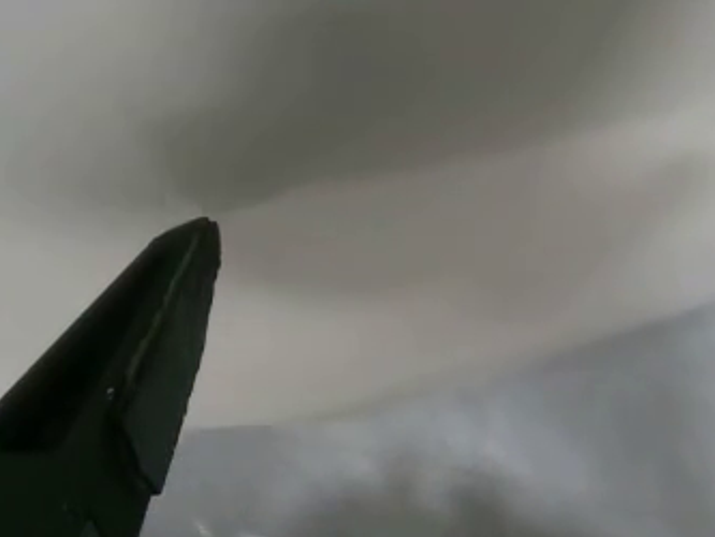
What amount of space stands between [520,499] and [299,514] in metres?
0.239

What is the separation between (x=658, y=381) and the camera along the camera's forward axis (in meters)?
0.628

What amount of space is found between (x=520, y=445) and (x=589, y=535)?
0.102 metres

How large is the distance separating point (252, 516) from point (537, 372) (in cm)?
35.0

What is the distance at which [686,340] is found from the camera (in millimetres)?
621

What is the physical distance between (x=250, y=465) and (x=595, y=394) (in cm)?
38.4

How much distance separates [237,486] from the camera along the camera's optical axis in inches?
31.34

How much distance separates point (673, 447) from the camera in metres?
0.615

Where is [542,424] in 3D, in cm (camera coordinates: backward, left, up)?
(-66.6, -17.9, -15.1)

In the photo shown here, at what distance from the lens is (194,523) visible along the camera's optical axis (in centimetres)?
81.2

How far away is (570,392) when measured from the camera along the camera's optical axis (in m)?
0.660

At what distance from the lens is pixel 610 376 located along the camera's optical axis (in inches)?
25.43

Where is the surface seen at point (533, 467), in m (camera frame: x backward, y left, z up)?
(-0.664, -0.170, -0.192)

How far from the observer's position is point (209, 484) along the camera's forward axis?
0.812 meters

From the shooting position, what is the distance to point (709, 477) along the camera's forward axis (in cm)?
59.9

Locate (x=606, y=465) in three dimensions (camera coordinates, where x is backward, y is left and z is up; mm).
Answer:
(-636, -232, -184)
